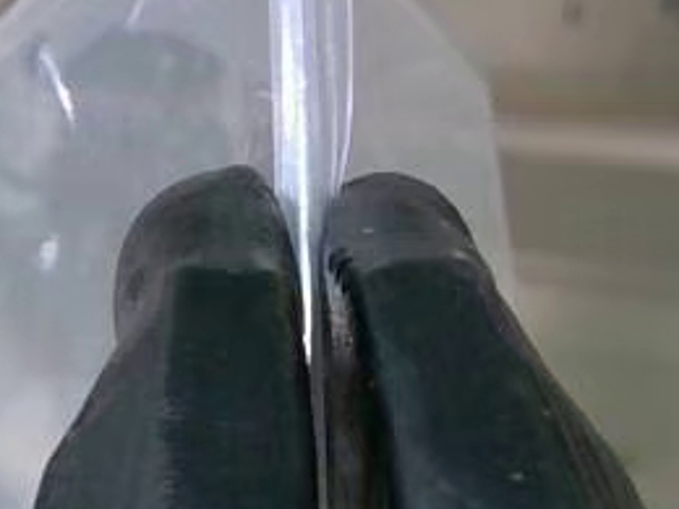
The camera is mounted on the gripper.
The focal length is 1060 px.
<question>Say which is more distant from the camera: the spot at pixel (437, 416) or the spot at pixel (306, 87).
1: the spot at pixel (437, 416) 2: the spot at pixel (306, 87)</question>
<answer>2</answer>
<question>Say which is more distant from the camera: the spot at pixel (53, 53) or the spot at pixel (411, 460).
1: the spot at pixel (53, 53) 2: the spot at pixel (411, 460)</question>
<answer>1</answer>
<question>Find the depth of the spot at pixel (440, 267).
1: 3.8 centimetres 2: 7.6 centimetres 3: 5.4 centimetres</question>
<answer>2</answer>
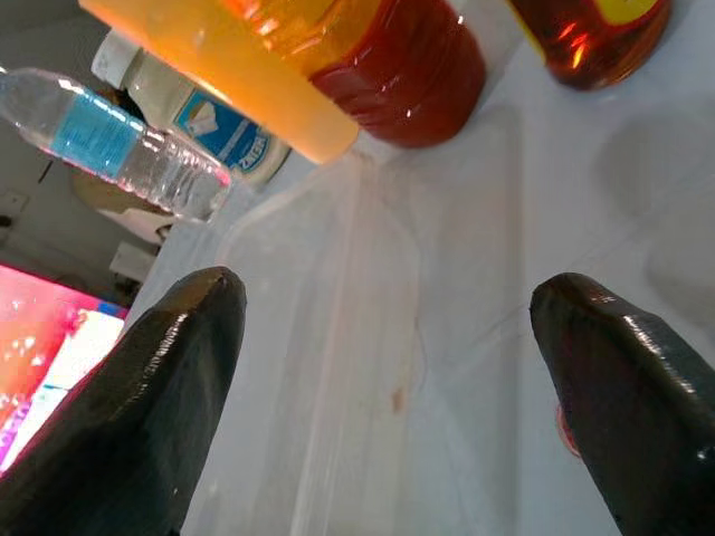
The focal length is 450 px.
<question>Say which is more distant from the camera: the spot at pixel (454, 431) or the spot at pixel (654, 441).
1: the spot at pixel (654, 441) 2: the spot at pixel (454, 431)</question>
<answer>2</answer>
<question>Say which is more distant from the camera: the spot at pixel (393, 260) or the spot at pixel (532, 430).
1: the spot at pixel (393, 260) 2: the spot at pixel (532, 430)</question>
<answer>1</answer>
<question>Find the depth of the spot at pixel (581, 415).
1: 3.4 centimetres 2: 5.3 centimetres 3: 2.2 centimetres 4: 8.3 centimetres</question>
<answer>4</answer>
